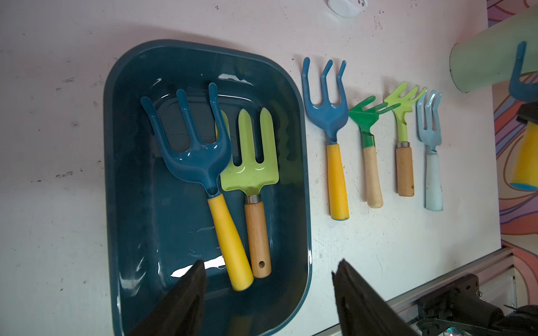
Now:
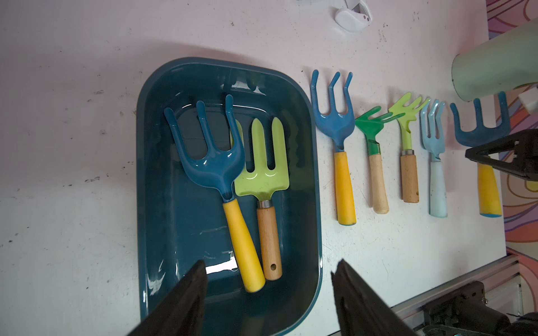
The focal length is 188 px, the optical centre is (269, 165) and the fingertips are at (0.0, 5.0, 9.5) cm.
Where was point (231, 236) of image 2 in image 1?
[217, 233]
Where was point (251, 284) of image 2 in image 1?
[238, 282]
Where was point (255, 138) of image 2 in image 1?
[242, 130]
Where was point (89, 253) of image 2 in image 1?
[62, 253]
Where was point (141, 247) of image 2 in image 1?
[113, 247]
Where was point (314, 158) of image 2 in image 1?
[303, 150]
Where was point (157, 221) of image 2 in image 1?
[136, 218]
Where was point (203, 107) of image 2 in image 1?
[185, 96]
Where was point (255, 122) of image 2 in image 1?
[242, 113]
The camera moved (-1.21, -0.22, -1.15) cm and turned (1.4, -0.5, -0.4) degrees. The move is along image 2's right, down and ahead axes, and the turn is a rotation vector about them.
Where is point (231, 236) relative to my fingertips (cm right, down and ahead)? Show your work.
In image 1: (217, 233)
Lens distortion: small
With the camera's turn undone = (217, 233) rotated by (-1.4, 0.5, 0.4) degrees = (218, 238)
Disparity in x = 218 − 231 = -13 px
Pixels from centre = 218 − 269 = -51 px
Depth = (focal length × move right − pixels from centre × move ahead) / disparity = (188 × (-1.21) − (-51) × (-1.15)) / (-13) = (-227.48 − 58.65) / (-13) = -286.13 / (-13) = 22.0 cm
Right of the camera ≈ -4.4 cm
Down from the camera ≈ 7.8 cm
Offset = (right, down, depth) − fingertips = (-4.4, 7.8, 22.0) − (0.0, 5.0, 9.5) = (-4.4, 2.8, 12.5) cm
If I closed now, would that point be between the fingertips? no
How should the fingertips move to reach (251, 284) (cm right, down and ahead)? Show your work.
In image 1: (238, 282)
Lens distortion: small
With the camera's turn undone = (238, 282) rotated by (-1.4, 0.5, 0.4) degrees = (238, 288)
Disparity in x = 238 − 251 = -13 px
Pixels from centre = 238 − 269 = -31 px
Depth = (focal length × move right − pixels from centre × move ahead) / disparity = (188 × (-1.21) − (-31) × (-1.15)) / (-13) = (-227.48 − 35.65) / (-13) = -263.13 / (-13) = 20.2 cm
Right of the camera ≈ -1.9 cm
Down from the camera ≈ 12.0 cm
Offset = (right, down, depth) − fingertips = (-1.9, 12.0, 20.2) − (0.0, 5.0, 9.5) = (-1.9, 7.0, 10.7) cm
If I closed now, would that point be between the fingertips? no
